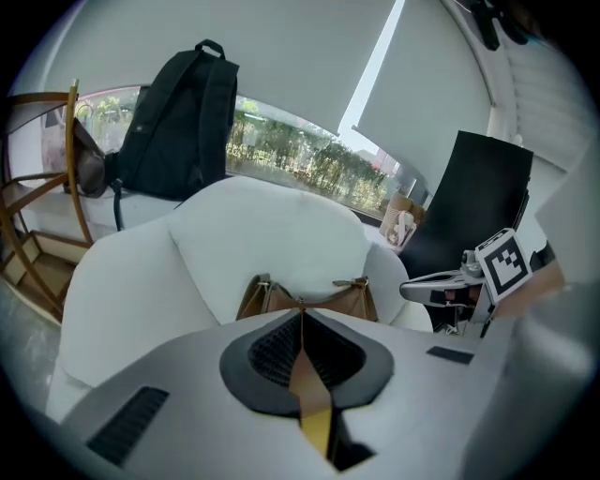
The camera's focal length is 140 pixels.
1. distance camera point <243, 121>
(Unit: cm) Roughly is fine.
55 cm.
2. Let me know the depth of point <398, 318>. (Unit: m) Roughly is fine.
0.37 m.
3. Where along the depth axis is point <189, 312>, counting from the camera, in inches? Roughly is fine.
7 in.
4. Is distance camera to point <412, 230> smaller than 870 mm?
Yes.
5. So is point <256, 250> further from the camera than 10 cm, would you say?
Yes.
